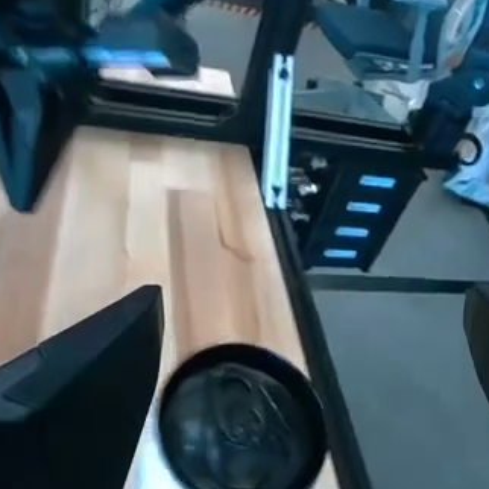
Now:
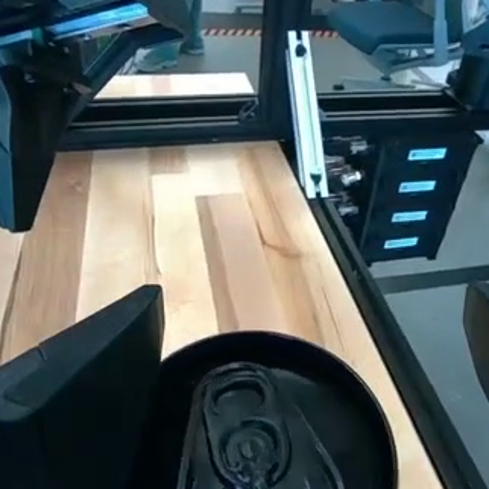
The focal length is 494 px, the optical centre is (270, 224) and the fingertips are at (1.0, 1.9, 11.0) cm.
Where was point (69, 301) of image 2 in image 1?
[45, 270]
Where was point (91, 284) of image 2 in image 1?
[66, 257]
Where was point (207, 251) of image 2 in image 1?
[171, 242]
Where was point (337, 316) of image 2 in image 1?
[275, 319]
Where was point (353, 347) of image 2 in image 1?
[283, 347]
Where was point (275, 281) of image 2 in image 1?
[227, 280]
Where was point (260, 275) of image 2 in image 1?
[215, 272]
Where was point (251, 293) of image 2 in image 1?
[205, 287]
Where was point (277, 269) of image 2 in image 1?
[230, 269]
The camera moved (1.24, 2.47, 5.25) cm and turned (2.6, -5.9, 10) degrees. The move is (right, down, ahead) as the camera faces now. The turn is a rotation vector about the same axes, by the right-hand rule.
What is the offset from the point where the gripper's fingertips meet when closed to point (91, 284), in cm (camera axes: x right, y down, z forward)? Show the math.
Same point in image 1: (66, 257)
Lens distortion: small
Without the rotation = (66, 257) rotated by (-2.6, 5.9, -10) degrees = (132, 308)
Parallax in x = 132 − 91 = 41 px
Pixels from centre = 132 − 270 = -138 px
Depth = (focal length × move right − pixels from centre × move ahead) / parallax = (494 × 1.24 − (-138) × 5.25) / 41 = (612.56 − (-724.5)) / 41 = 1337.06 / 41 = 32.6 cm
Right of the camera = (x − centre x) × depth / focal length = (91 − 270) × 32.6 / 494 = -11.8 cm
Down from the camera = (y − centre y) × depth / focal length = (284 − 224) × 32.6 / 494 = 4.0 cm
Offset = (right, down, depth) − fingertips = (-11.8, 4.0, 32.6) − (1.0, 1.9, 11.0) = (-12.8, 2.1, 21.6) cm
Between the fingers? no
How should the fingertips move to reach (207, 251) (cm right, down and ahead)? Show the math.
Same point in image 1: (171, 242)
Lens distortion: small
Without the rotation = (171, 242) rotated by (-2.6, 5.9, -10) degrees = (229, 276)
Parallax in y = 276 − 251 = 25 px
Pixels from centre = 276 − 224 = 52 px
Depth = (focal length × move down − pixels from centre × move ahead) / parallax = (494 × 2.47 − 52 × 5.25) / 25 = (1220.18 − 273) / 25 = 947.18 / 25 = 37.9 cm
Right of the camera = (x − centre x) × depth / focal length = (207 − 270) × 37.9 / 494 = -4.8 cm
Down from the camera = (y − centre y) × depth / focal length = (251 − 224) × 37.9 / 494 = 2.1 cm
Offset = (right, down, depth) − fingertips = (-4.8, 2.1, 37.9) − (1.0, 1.9, 11.0) = (-5.8, 0.2, 26.9) cm
Between the fingers? no
